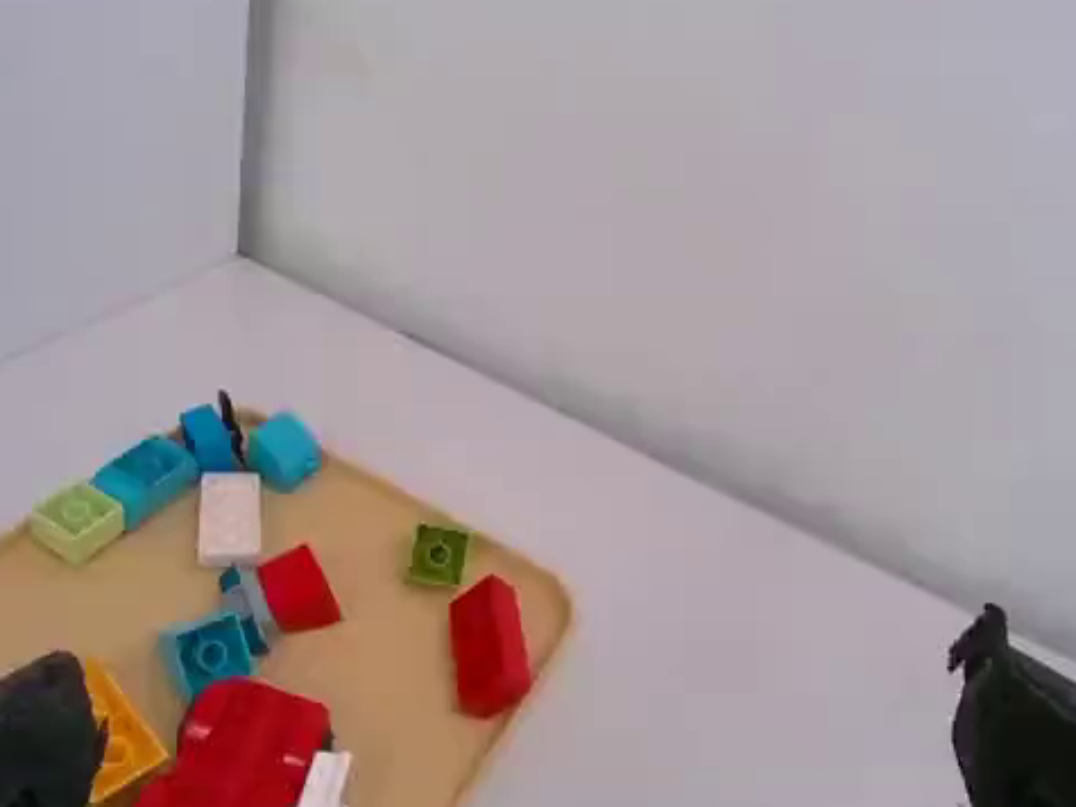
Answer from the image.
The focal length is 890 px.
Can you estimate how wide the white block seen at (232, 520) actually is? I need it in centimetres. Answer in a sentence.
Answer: The white block seen at (232, 520) is approximately 3.4 cm in width.
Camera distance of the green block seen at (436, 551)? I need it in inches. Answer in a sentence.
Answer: The depth of the green block seen at (436, 551) is 19.6 in.
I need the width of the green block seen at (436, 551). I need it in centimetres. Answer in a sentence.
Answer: To grasp the green block seen at (436, 551), the gripper must open about 3.2 cm.
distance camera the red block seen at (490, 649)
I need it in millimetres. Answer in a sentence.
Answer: The red block seen at (490, 649) has a depth from the camera of 436 mm.
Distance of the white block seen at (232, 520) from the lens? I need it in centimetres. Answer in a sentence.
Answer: The white block seen at (232, 520) appears at a camera distance of 48.7 cm.
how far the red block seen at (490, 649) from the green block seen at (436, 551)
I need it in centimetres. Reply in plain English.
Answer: Straight-line distance, the red block seen at (490, 649) to the green block seen at (436, 551): 7.9 cm.
